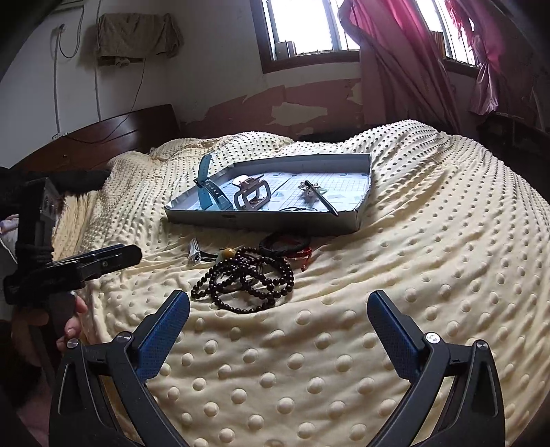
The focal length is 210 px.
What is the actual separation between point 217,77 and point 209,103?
22.2 centimetres

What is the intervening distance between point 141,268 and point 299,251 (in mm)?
204

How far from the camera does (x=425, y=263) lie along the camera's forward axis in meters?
0.14

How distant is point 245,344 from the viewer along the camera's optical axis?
0.13 meters

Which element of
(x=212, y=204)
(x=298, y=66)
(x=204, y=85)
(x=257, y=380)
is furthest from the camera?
(x=204, y=85)

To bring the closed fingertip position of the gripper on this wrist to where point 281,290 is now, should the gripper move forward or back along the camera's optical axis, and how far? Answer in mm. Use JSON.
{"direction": "forward", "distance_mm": 29}

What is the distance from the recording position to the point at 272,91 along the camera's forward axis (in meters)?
1.18

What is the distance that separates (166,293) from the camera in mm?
185

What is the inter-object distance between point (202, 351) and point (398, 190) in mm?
306

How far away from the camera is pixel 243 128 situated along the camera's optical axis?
1.39 m

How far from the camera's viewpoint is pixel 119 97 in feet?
3.16

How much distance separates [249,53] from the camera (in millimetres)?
1052

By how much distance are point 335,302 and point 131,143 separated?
161.4 centimetres

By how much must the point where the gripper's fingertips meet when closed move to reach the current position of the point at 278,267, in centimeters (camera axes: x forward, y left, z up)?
(6.1, -0.1, 0.4)

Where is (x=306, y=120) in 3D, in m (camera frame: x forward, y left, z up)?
(1.215, -0.193, 0.718)

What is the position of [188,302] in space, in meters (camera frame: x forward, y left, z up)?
(0.107, 0.049, -0.040)

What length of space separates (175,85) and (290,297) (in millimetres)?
1958

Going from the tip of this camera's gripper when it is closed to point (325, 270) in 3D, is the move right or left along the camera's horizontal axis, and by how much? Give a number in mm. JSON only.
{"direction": "right", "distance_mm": 41}

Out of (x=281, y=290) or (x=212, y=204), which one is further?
(x=212, y=204)

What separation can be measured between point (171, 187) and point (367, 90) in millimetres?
1137

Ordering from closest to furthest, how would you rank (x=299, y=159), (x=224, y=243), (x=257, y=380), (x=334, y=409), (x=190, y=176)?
(x=334, y=409)
(x=257, y=380)
(x=224, y=243)
(x=299, y=159)
(x=190, y=176)

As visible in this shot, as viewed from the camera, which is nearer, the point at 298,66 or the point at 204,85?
the point at 298,66

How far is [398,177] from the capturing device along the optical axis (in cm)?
29.7

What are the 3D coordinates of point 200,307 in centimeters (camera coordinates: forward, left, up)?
(16.0, 6.3, -6.3)

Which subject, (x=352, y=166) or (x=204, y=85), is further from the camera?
(x=204, y=85)

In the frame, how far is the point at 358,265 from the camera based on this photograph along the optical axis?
175mm

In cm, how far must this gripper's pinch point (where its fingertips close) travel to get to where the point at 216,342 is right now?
6.1
